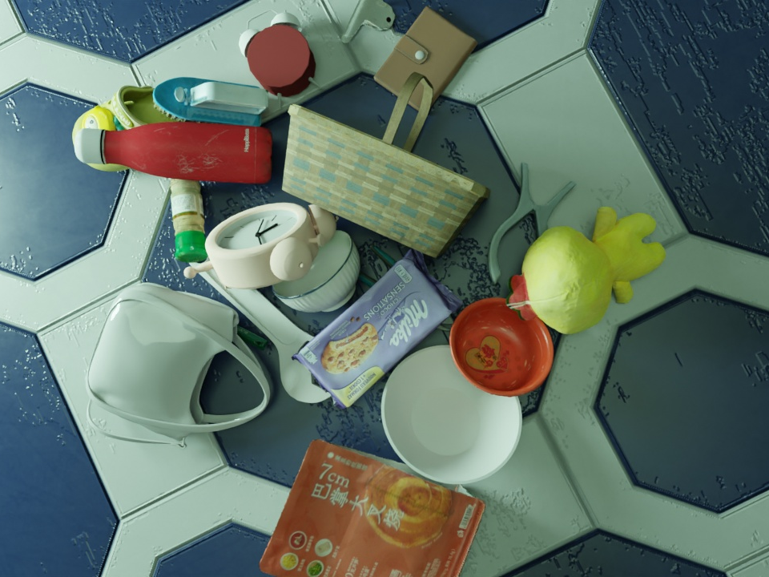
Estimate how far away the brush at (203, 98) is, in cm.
93.5
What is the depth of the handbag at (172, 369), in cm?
94.2
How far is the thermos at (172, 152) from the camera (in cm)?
93.1
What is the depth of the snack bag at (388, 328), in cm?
91.3
